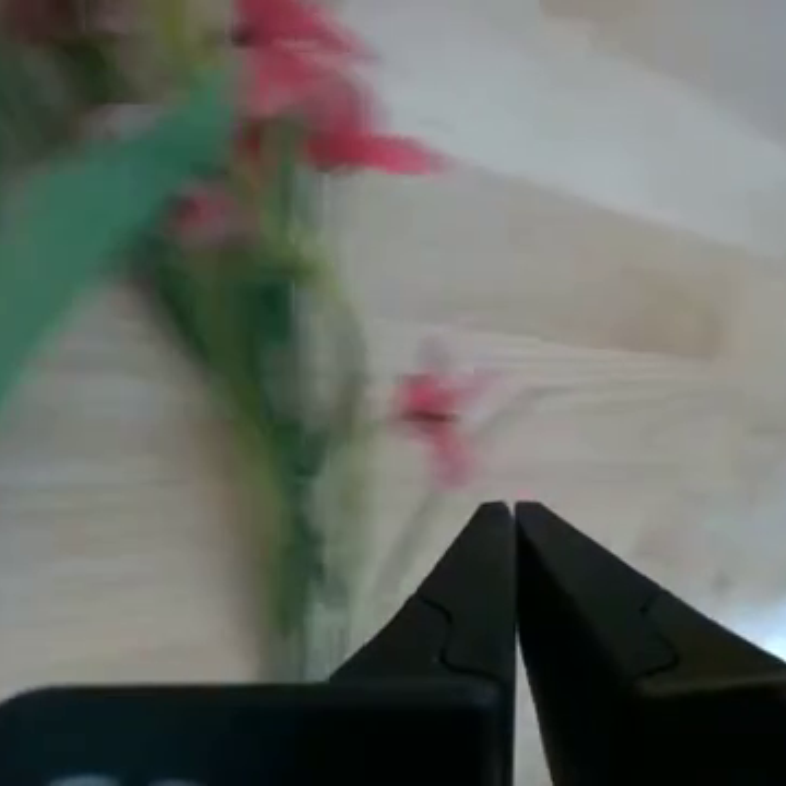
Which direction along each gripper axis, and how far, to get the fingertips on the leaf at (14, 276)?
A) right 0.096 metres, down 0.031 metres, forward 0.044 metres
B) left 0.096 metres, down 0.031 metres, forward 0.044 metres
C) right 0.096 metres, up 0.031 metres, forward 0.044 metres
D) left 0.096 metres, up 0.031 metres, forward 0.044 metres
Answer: D
